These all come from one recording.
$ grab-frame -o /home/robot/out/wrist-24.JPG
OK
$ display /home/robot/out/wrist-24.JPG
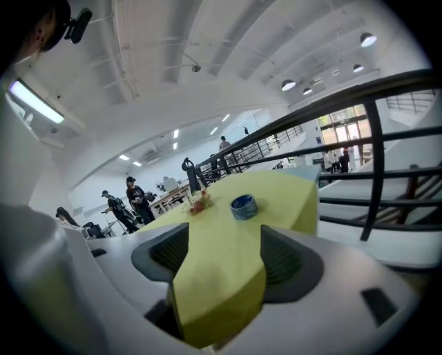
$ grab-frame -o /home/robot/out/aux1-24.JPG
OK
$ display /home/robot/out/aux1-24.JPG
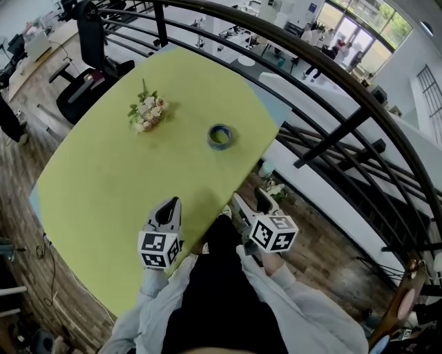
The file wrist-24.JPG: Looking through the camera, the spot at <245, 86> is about 11.2ft away.
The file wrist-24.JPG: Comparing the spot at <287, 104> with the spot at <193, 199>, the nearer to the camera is the spot at <193, 199>.
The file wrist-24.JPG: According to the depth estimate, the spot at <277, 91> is 14.1ft from the camera.
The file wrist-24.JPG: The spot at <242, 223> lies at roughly 1.0ft from the camera.
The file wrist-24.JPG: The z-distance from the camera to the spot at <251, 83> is 11.7ft.
